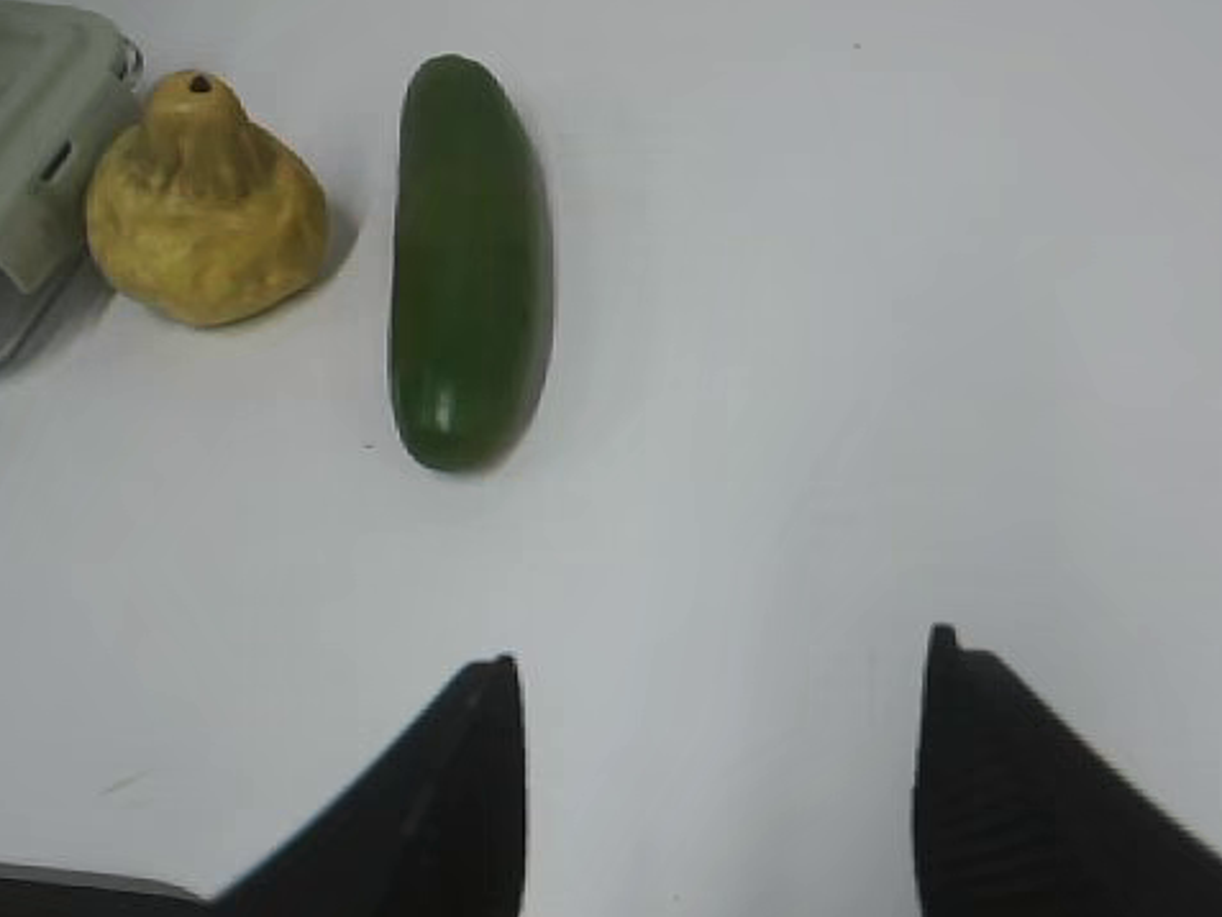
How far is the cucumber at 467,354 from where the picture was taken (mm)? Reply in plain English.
From the viewpoint of this photo, the cucumber at 467,354 is 385 millimeters away.

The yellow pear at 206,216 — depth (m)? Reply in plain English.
In camera coordinates, the yellow pear at 206,216 has a depth of 0.397 meters.

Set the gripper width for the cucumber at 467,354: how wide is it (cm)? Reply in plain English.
The real width of the cucumber at 467,354 is roughly 5.1 centimeters.

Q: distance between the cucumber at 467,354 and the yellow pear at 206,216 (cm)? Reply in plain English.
The estimated distance from the yellow pear at 206,216 to the cucumber at 467,354 is 9.6 centimeters.

